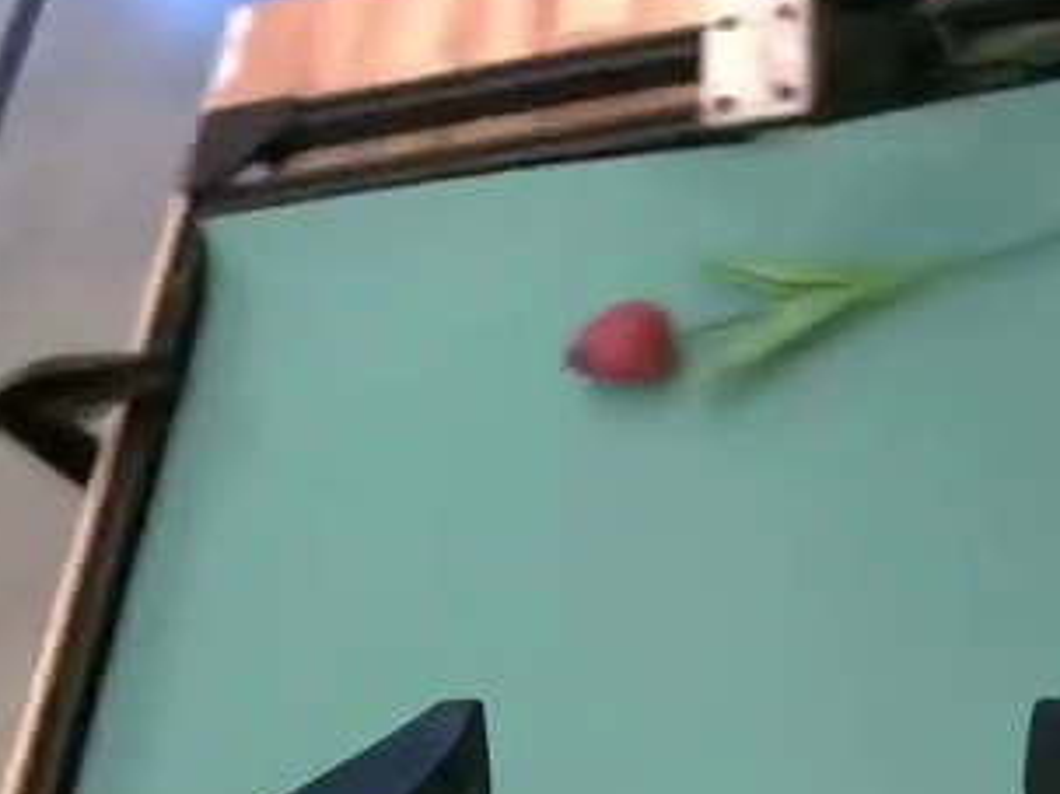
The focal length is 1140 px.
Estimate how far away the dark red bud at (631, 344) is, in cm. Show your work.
True size ≈ 4.6 cm
Opposite edges: (571, 344), (676, 344)
Size in pixels = 676 - 571 = 105 px
Distance = focal length · true size / size in pixels = 1140 · 4.6 / 105 = 49.9 cm
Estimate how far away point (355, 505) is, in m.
0.527
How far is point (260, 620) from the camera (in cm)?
51.6
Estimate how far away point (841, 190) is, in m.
0.523
